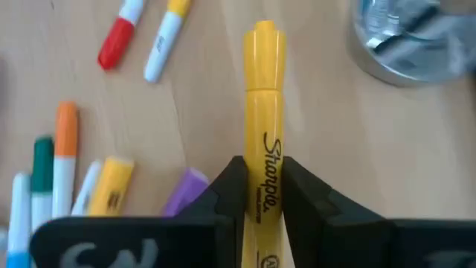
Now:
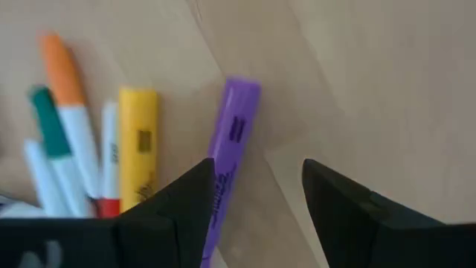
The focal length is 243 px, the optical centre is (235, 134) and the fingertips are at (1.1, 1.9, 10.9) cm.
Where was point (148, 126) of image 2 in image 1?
[119, 189]
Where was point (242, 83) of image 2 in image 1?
[195, 178]
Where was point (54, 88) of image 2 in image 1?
[57, 142]
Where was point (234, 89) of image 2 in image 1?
[189, 180]
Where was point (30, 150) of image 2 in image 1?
[16, 181]
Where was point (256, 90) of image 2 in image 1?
[203, 185]
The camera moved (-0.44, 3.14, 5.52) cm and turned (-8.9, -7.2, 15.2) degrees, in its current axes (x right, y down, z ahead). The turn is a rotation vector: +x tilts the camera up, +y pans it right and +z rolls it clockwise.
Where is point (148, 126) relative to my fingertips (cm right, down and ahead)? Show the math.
Match in image 1: (119, 189)
Lens distortion: small
Without the rotation = (119, 189) rotated by (8.9, 7.2, -15.2) degrees = (169, 171)
Shift in y = 171 - 126 = 45 px
Pixels from centre = 171 - 134 = 37 px
Depth = (focal length · move down - pixels from centre · move ahead) / shift = (243 · 3.14 - 37 · 5.52) / 45 = (763.02 - 204.24) / 45 = 558.78 / 45 = 12.4 cm
Right of the camera = (x - centre x) · depth / focal length = (148 - 235) · 12.4 / 243 = -4.4 cm
Down from the camera = (y - centre y) · depth / focal length = (126 - 134) · 12.4 / 243 = -0.4 cm
From the fingertips = (right, down, depth) - fingertips = (-4.4, -0.4, 12.4) - (1.1, 1.9, 10.9) = (-5.5, -2.3, 1.5) cm
Between the fingers? no
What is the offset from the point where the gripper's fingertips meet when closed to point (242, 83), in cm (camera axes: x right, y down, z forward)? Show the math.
Match in image 1: (195, 178)
Lens distortion: small
Without the rotation = (195, 178) rotated by (8.9, 7.2, -15.2) degrees = (234, 145)
Shift in y = 145 - 83 = 62 px
Pixels from centre = 145 - 134 = 11 px
Depth = (focal length · move down - pixels from centre · move ahead) / shift = (243 · 3.14 - 11 · 5.52) / 62 = (763.02 - 60.72) / 62 = 702.3 / 62 = 11.3 cm
Right of the camera = (x - centre x) · depth / focal length = (242 - 235) · 11.3 / 243 = 0.3 cm
Down from the camera = (y - centre y) · depth / focal length = (83 - 134) · 11.3 / 243 = -2.4 cm
From the fingertips = (right, down, depth) - fingertips = (0.3, -2.4, 11.3) - (1.1, 1.9, 10.9) = (-0.8, -4.3, 0.4) cm
Between the fingers? no
